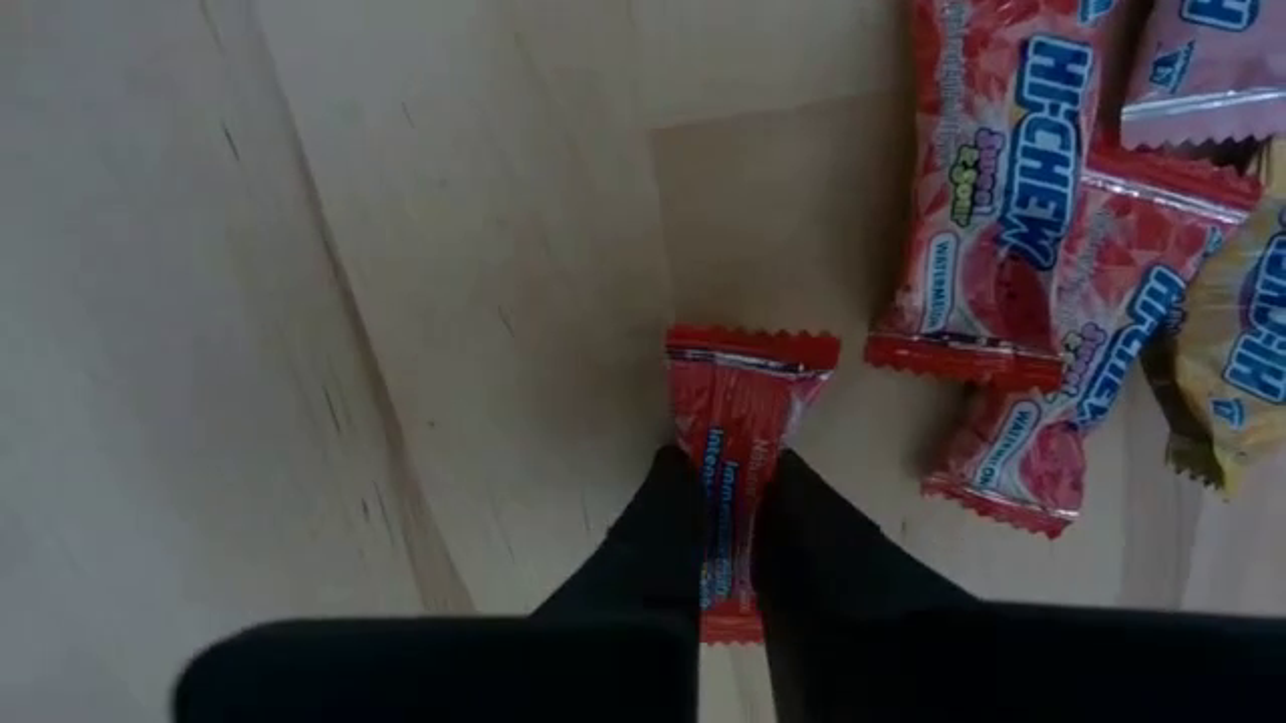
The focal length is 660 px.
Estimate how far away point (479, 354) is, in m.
0.100
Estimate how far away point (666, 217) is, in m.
0.094
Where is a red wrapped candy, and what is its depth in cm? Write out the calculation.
Location: (748, 452)
Opposite edges: (752, 330), (752, 643)
Size in the image = 643 - 330 = 313 px
True size: about 4.5 cm
Distance from the camera = focal length * true size / size in the image = 660 * 4.5 / 313 = 9.5 cm
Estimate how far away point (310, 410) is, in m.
0.101
